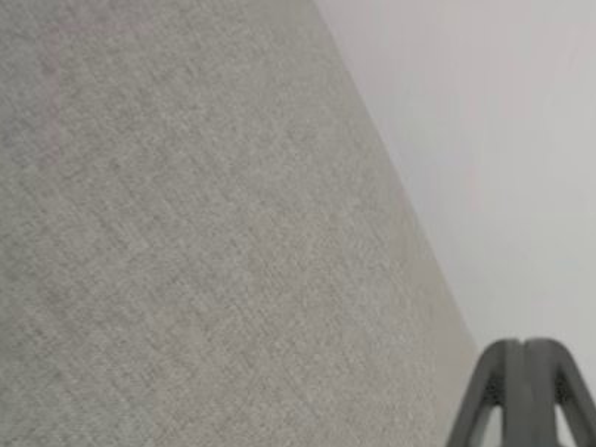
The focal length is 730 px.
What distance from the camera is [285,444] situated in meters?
0.255

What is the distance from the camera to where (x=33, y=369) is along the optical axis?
0.197 metres

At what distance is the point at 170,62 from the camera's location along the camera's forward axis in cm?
27.4

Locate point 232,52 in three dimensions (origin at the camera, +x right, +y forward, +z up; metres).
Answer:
(-0.024, 0.313, 0.068)

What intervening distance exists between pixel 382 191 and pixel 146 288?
18.6 centimetres

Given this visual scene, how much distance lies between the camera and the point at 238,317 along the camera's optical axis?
257 millimetres

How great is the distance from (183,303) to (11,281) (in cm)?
5.3

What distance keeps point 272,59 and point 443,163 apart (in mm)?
303

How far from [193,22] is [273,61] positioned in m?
0.051

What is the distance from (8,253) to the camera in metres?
0.201

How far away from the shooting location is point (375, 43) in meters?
0.587

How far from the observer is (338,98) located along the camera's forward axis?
1.262 ft

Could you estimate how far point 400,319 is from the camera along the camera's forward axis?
353 millimetres

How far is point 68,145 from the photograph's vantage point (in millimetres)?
226

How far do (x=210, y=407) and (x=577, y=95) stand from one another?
0.415 meters

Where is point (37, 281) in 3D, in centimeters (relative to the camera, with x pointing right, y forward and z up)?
(-6.1, 20.4, -1.4)

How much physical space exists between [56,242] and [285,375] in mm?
91

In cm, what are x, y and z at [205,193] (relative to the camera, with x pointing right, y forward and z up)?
(-2.9, 26.4, 1.0)

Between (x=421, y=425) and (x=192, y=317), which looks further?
(x=421, y=425)
